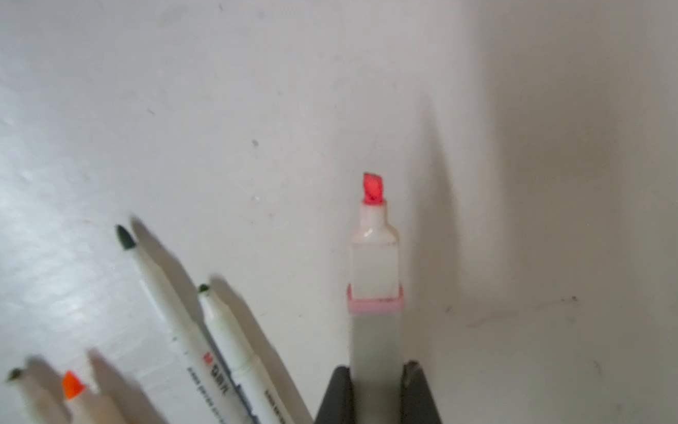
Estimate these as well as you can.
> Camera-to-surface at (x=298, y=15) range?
10.4 cm.
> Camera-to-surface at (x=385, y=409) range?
8.5 cm.
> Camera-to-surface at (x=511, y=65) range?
12.1 cm.
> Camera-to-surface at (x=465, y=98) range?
12.1 cm.
